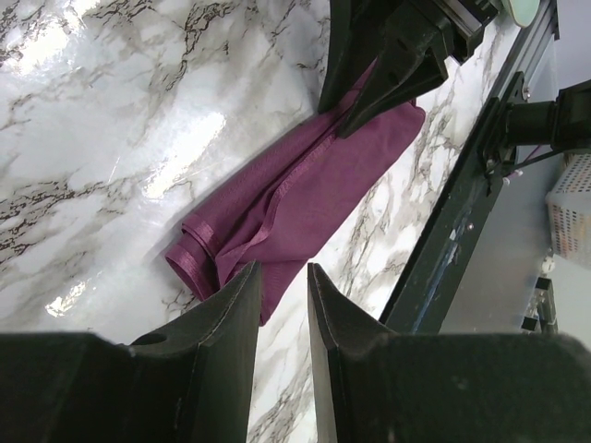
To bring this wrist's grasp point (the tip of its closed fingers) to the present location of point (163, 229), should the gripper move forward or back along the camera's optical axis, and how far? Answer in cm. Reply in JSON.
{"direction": "forward", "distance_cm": 5.3}

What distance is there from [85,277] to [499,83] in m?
0.595

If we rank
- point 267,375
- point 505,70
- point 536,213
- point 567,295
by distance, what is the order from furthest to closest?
point 567,295 → point 536,213 → point 505,70 → point 267,375

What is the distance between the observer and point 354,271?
1.100ft

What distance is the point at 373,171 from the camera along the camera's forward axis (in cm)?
32.0

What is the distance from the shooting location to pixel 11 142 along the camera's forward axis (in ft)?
0.495

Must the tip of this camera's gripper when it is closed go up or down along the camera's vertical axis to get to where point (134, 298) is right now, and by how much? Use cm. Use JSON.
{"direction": "down", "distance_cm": 2.1}

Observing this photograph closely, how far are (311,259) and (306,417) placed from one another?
141 millimetres

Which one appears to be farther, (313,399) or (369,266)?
(369,266)

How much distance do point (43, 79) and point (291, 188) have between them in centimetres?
14.5

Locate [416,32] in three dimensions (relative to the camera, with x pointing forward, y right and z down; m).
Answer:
(0.164, 0.054, -0.088)

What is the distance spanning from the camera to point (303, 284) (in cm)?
28.9

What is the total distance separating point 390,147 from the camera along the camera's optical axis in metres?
0.331

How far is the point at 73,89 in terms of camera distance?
0.164 m

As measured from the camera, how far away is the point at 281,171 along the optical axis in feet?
0.808

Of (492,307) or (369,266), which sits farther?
(492,307)

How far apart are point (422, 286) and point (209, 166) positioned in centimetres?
32.2

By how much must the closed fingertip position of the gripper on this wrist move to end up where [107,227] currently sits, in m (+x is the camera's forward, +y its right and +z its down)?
(0.032, -0.090, -0.018)

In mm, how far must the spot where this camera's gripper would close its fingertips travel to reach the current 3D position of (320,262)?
154

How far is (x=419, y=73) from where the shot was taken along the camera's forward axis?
22.9 cm

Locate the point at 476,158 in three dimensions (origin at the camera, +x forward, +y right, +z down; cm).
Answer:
(50.7, 25.3, -9.6)

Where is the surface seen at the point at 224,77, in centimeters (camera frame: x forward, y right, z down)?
(21.7, -4.4, -9.0)

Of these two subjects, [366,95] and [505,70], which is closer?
[366,95]

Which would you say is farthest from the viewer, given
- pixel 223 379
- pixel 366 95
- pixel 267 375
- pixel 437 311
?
pixel 437 311

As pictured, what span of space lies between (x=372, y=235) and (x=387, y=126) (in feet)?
0.335

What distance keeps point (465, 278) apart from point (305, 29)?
1.378ft

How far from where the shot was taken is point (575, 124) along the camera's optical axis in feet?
1.509
